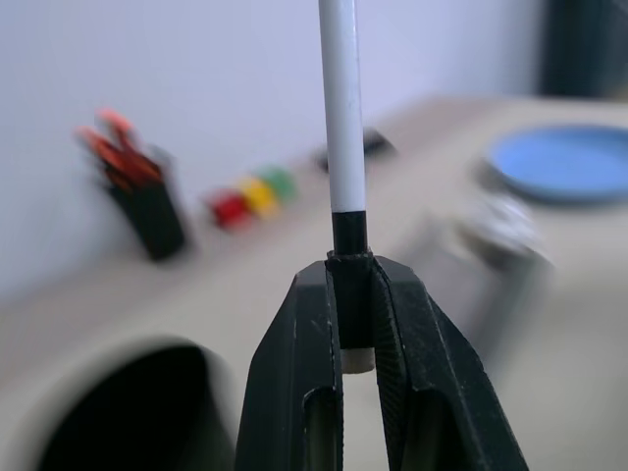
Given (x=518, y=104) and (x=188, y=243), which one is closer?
(x=188, y=243)

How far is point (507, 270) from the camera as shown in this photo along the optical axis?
370mm

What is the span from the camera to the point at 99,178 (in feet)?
1.673

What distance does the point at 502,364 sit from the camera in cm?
28.0

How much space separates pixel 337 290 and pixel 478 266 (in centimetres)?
33.4

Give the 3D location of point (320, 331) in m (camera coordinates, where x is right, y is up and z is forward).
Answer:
(0.001, -0.016, 0.068)

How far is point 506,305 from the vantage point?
0.332 metres

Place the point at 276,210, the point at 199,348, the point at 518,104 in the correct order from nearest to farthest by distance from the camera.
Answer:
the point at 199,348
the point at 276,210
the point at 518,104

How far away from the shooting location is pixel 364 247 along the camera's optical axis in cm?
9.6

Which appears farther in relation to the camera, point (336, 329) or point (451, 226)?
point (451, 226)

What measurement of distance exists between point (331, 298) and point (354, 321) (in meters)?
0.018

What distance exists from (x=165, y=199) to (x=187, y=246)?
91 millimetres

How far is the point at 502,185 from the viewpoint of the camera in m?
0.516

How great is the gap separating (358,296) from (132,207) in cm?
42.0

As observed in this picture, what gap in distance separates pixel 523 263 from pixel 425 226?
0.413 feet

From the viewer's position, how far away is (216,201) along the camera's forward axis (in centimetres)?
57.1

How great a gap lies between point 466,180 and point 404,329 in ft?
1.770

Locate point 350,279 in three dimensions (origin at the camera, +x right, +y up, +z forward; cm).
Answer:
(0.9, -1.0, 9.3)

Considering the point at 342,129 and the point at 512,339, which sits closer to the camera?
the point at 342,129

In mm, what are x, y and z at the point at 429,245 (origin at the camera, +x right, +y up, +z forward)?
(130, -9, 435)

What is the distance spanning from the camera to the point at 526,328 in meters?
0.306

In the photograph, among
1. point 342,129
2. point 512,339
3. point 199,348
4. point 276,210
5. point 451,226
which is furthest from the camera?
point 276,210

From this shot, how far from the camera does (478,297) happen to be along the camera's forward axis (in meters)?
0.348
